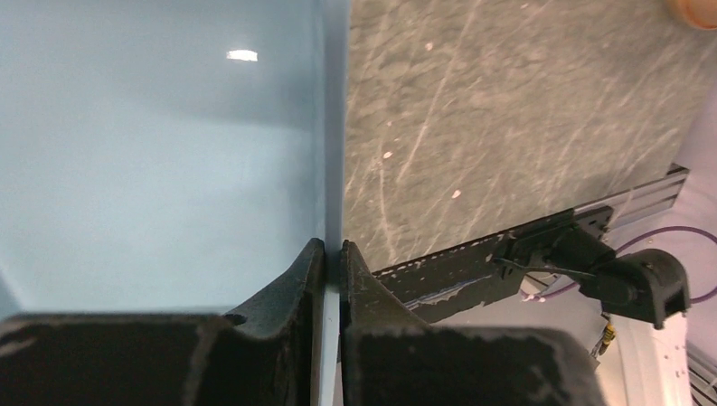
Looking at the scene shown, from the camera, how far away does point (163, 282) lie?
0.965 ft

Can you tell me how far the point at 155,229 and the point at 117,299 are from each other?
0.064 meters

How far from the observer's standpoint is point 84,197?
9.77 inches

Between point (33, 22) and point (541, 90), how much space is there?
1.327 ft

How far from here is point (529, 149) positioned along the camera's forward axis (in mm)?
431

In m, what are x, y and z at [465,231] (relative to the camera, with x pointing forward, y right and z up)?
(0.452, 0.123, -0.033)

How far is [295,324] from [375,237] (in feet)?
1.047

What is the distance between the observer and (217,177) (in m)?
0.266

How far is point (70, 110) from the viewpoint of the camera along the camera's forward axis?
0.223 meters

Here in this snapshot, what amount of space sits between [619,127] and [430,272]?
30.2cm

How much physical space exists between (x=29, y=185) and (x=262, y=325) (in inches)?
9.72

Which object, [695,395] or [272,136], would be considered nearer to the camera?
[272,136]

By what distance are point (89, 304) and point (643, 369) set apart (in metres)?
0.556

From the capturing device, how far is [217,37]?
22.7 centimetres

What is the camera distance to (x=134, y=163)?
0.820 ft

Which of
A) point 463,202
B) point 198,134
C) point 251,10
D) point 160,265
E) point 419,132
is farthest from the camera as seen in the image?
point 463,202

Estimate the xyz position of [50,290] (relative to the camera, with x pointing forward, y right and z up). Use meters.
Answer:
(0.265, -0.215, -0.061)

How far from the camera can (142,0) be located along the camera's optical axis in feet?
0.681

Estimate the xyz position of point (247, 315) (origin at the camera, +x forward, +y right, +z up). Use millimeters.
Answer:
(77, -22, -22)

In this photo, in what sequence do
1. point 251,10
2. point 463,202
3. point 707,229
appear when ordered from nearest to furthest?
1. point 251,10
2. point 463,202
3. point 707,229

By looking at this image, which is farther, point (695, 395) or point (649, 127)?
point (695, 395)

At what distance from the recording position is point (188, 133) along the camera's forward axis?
9.82 inches

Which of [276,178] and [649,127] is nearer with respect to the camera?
[276,178]
